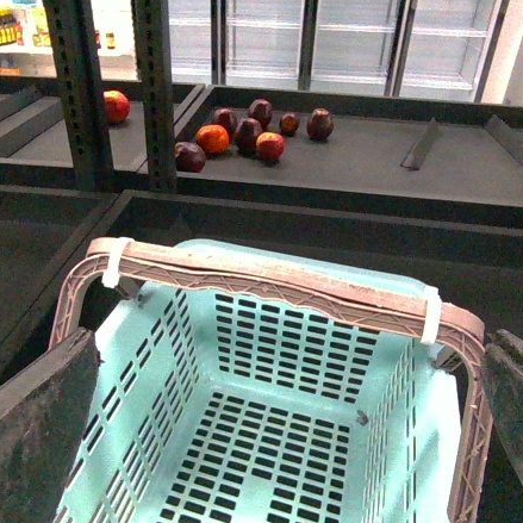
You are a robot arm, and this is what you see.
Query: Quick check: fingertips to the handle near [280, 279], along the approach axis, how far? (in m) Format: JSON
Result: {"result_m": 0.167}
